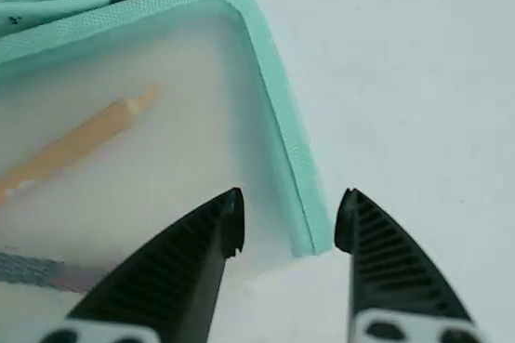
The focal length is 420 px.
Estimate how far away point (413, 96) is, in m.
0.207
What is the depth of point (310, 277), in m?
0.212
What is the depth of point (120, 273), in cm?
9.6
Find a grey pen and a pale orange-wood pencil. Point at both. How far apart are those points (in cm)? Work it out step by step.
Grey pen: at (6, 265), depth ≈ 19.3 cm
Pale orange-wood pencil: at (62, 153), depth ≈ 19.0 cm
Gap across the image ≈ 5.7 cm
Depth gap = 19.3 − 19.0 = 0.3 cm
Straight-line distance = √(gap across the image² + depth gap²) = √(5.7² + 0.3²) = 5.7 cm
